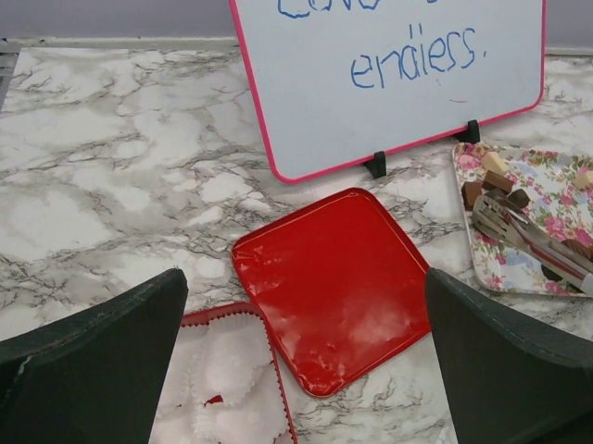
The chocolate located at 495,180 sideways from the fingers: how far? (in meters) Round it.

Right 0.23 m.

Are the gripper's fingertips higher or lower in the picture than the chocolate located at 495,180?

Lower.

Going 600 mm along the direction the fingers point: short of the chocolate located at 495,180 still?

No.

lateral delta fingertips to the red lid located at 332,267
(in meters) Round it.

Right 0.02 m.

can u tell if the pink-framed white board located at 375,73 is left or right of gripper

Right.

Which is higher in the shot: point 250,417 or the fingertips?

The fingertips.

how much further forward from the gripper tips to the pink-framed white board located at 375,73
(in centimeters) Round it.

Roughly 35 cm.

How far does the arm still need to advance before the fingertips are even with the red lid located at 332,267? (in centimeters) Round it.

Roughly 16 cm.

